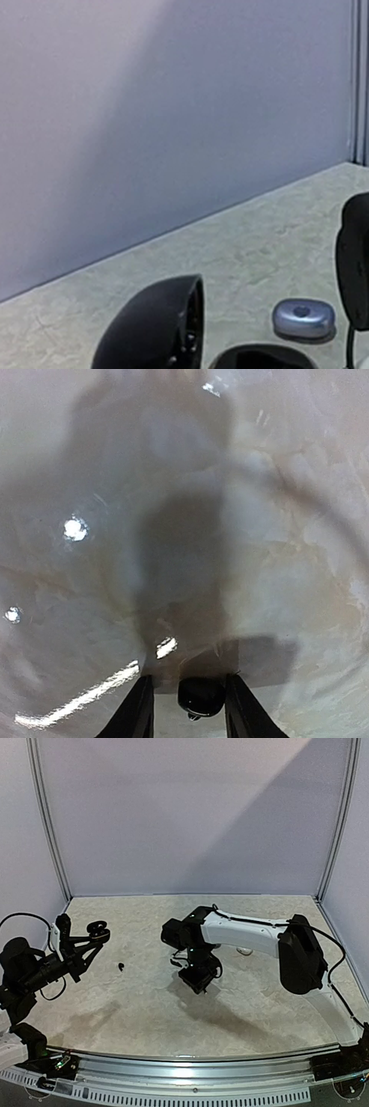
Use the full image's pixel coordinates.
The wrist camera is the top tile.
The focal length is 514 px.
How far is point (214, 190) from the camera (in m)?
0.80
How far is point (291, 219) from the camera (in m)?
0.77
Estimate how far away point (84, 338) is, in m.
0.51
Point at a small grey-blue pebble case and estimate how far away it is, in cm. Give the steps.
Location: (305, 318)
Endpoints: (272, 321), (334, 321)
Apparent span = 334 - 272 = 62 px
Real span ~ 6.3 cm
Distance = focal length * real span / apparent span = 514 * 6.3 / 62 = 52.2 cm
